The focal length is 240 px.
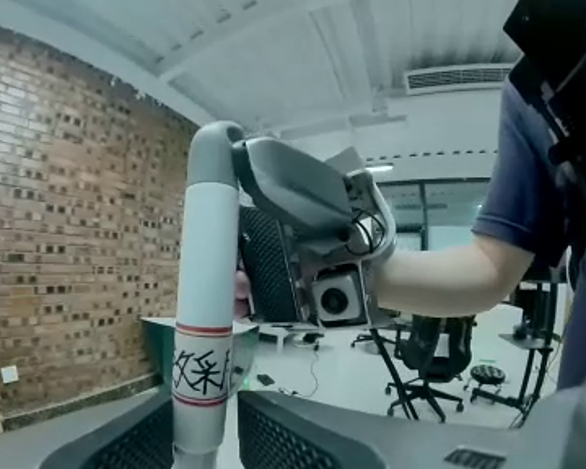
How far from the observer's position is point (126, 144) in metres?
1.450

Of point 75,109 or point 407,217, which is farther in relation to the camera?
point 407,217

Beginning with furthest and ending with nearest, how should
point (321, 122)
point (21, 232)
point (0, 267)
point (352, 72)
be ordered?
1. point (321, 122)
2. point (352, 72)
3. point (21, 232)
4. point (0, 267)

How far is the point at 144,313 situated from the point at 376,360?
261.7cm

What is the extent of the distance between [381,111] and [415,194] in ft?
7.887

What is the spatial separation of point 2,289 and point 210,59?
239.7 cm

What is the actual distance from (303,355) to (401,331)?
131.3cm

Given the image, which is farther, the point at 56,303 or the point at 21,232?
the point at 56,303

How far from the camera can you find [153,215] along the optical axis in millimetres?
1669

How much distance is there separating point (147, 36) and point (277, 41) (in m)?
1.070

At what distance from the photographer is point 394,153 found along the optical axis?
13.855 ft

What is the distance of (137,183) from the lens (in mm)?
1536

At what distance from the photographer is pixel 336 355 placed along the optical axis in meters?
2.898

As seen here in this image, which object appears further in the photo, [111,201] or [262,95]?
[262,95]

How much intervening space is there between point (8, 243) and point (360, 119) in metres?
3.475

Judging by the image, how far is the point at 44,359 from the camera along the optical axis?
0.772 m

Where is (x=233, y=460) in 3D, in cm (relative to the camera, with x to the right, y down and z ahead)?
(-20.7, 114.9, 94.7)

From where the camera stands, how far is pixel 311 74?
7.643ft

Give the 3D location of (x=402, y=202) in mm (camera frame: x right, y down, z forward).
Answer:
(1960, -569, 4569)

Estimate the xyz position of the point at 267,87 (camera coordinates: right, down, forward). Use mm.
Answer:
(-176, -1541, 2459)

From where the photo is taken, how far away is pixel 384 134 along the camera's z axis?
356.4 centimetres

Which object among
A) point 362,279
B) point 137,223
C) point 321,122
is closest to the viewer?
point 362,279

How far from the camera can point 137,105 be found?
1.558m
